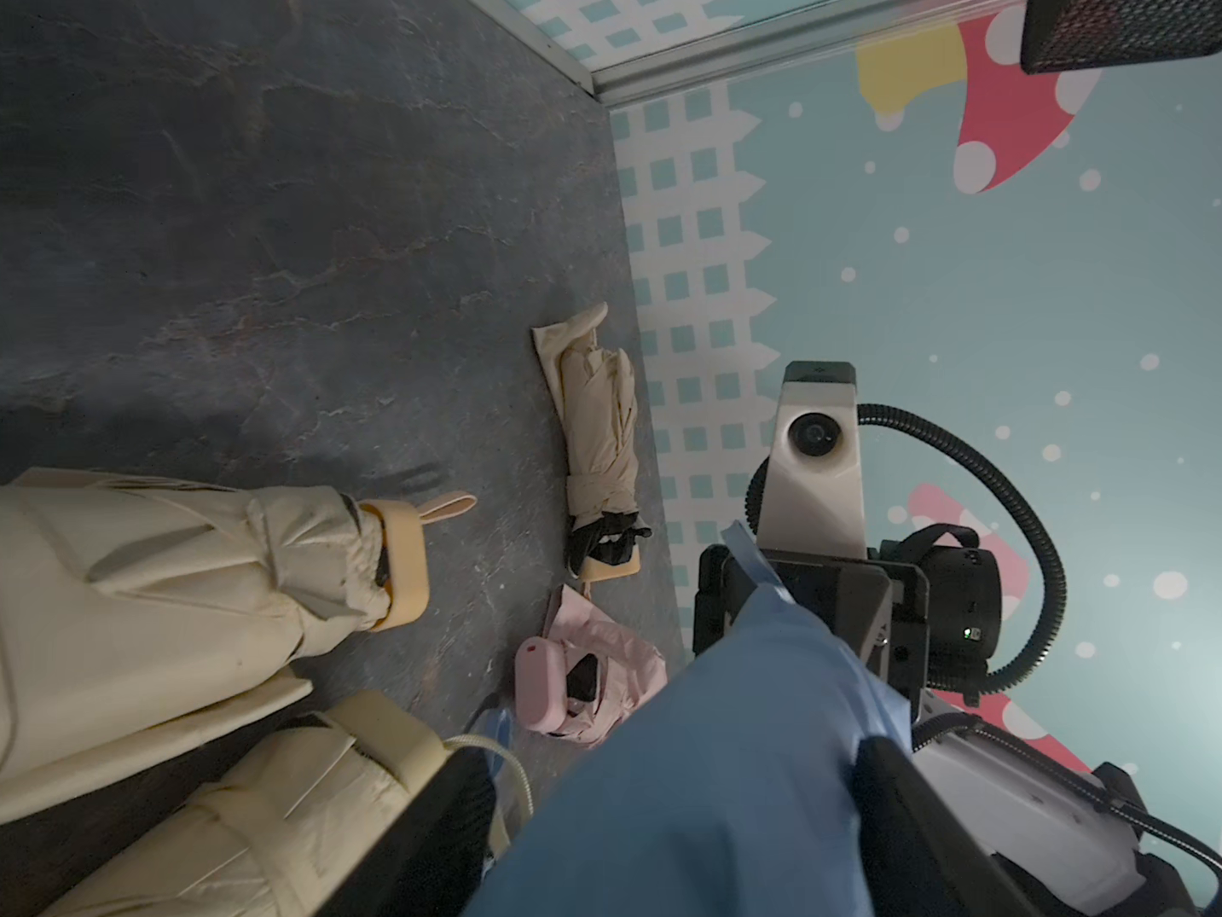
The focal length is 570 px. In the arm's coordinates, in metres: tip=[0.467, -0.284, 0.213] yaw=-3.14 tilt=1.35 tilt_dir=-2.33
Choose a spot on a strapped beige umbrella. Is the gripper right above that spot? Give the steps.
Strapped beige umbrella: pixel (586, 373)
Going straight down, the gripper lands at: (95, 742)
Error right in the picture ≈ 0.273 m
Error up in the picture ≈ 0.220 m
Picture right, in the arm's axes = (cos(yaw), sin(yaw)) = (cos(-3.14), sin(-3.14)) = (-1.000, -0.002)
Picture up, in the arm's axes = (-sin(yaw), cos(yaw)) = (0.002, -1.000)
Move = error right × picture right + error up × picture up = 0.273 × (-1.000, -0.002) + 0.220 × (0.002, -1.000) = (-0.273, -0.221) m
Target = tip + move = (0.467, -0.284) + (-0.273, -0.221) = (0.194, -0.505) m
Distance to move = √((-0.273)² + (-0.221)²) = 0.351 m
Lined up (within 0.02 m)? 0.351 ≥ 0.02, so no
